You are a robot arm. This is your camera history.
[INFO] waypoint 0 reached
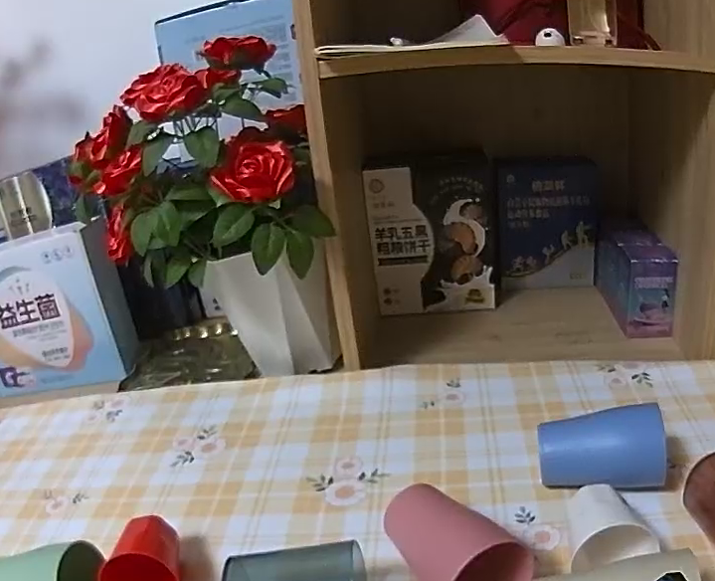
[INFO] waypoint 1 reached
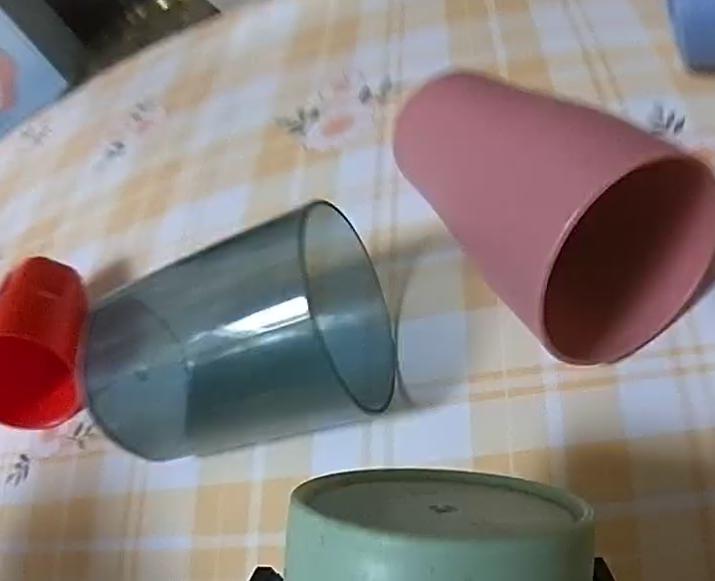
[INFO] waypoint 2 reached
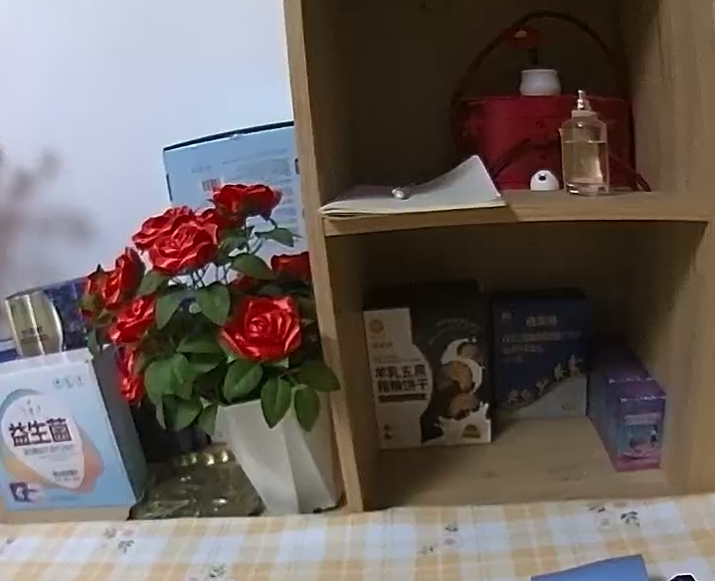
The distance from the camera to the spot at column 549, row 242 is 96 cm.
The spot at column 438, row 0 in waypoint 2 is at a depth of 88 cm.
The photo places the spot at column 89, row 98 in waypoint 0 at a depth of 102 cm.
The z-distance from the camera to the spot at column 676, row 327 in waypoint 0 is 74 cm.
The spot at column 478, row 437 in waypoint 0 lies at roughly 57 cm from the camera.
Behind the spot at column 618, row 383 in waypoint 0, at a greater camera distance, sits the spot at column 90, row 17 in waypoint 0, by 33 cm.
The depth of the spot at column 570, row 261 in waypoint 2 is 97 cm.
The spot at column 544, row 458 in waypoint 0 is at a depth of 47 cm.
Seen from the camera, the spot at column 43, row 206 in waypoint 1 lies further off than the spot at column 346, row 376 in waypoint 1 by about 22 cm.
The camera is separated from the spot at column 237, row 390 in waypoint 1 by 18 cm.
